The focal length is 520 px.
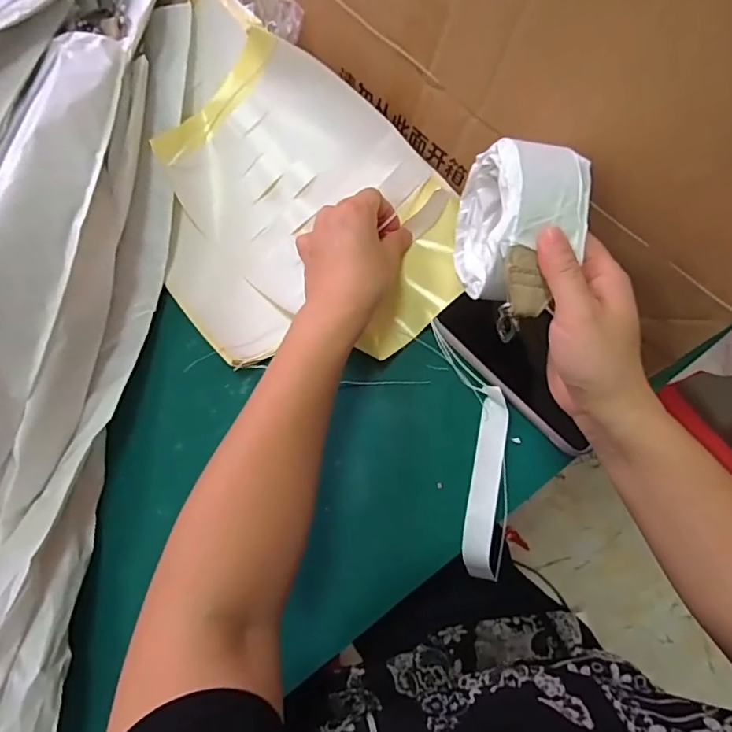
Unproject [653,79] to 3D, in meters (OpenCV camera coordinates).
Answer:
(0.167, -0.167, 0.304)

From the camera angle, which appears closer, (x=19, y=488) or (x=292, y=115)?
(x=19, y=488)

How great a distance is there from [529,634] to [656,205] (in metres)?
0.369

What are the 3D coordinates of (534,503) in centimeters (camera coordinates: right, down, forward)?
(35.8, 29.1, 110.7)

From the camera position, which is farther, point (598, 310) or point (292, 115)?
point (292, 115)

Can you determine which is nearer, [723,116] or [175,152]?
[723,116]

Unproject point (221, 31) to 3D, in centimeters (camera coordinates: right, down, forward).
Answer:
(-12.4, -28.8, 44.9)

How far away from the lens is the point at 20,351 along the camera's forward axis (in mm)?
352

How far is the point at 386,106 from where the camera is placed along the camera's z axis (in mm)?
437

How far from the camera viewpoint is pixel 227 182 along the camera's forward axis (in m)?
0.452

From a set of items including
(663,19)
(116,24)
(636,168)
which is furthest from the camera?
(116,24)

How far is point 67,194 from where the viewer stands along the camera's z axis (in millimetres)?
378

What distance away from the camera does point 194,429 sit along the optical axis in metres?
0.426

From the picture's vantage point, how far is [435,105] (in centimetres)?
40.4

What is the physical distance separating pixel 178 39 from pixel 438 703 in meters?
0.533

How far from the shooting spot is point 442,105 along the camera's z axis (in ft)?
1.307

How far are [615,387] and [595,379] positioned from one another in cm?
1.3

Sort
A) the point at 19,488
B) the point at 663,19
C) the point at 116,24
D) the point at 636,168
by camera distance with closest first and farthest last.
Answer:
the point at 663,19 < the point at 636,168 < the point at 19,488 < the point at 116,24

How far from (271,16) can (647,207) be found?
35.4cm

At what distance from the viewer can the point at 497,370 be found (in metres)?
0.429

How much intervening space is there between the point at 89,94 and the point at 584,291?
0.380 metres

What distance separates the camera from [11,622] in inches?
13.43

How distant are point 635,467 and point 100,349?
38.7 cm
